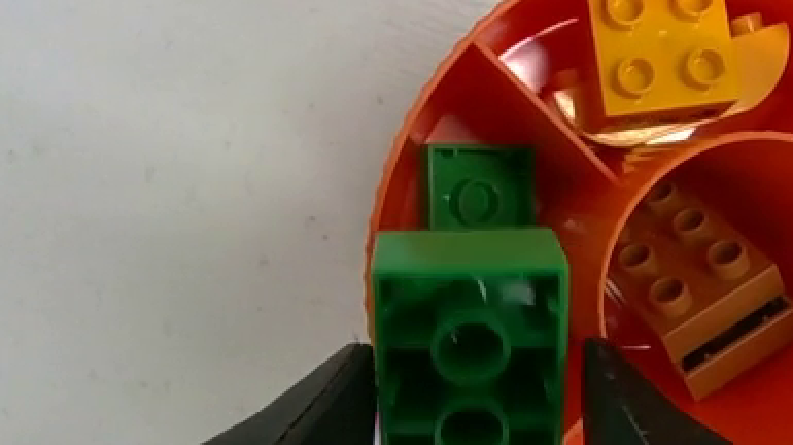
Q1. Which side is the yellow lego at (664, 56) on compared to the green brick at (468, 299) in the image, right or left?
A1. right

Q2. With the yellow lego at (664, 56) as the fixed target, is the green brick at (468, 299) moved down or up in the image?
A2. up

